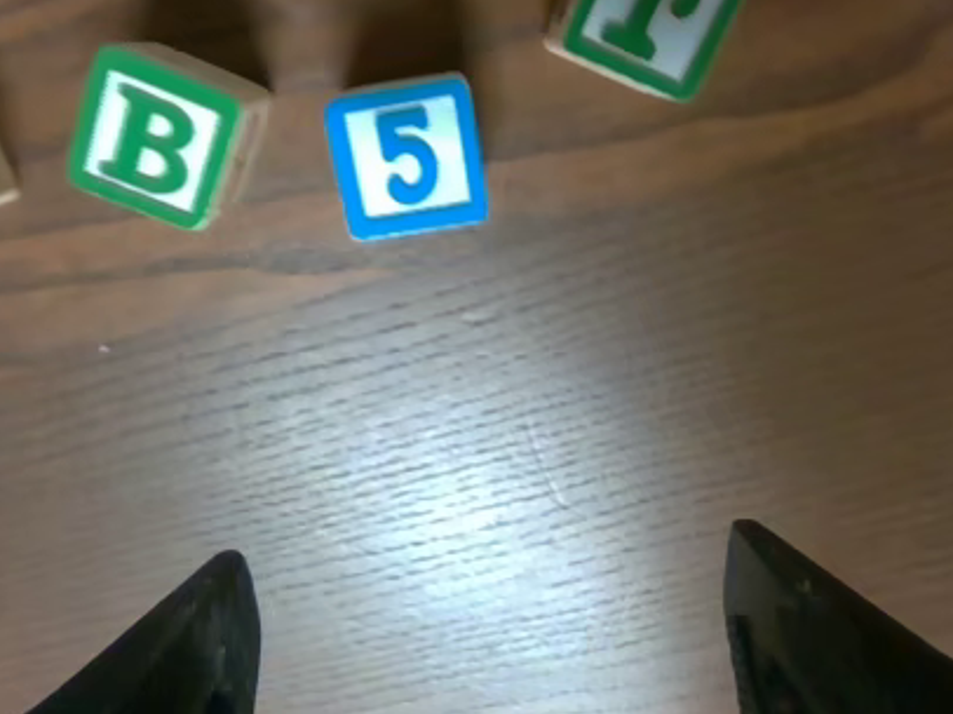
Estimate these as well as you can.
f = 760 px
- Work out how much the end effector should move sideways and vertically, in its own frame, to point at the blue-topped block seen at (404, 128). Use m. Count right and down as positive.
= -0.013, -0.042
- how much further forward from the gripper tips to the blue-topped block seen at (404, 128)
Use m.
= 0.085
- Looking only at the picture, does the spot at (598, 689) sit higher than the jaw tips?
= Nope.
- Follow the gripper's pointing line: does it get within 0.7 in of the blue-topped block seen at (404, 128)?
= Nope.
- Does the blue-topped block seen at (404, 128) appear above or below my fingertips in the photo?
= Above.
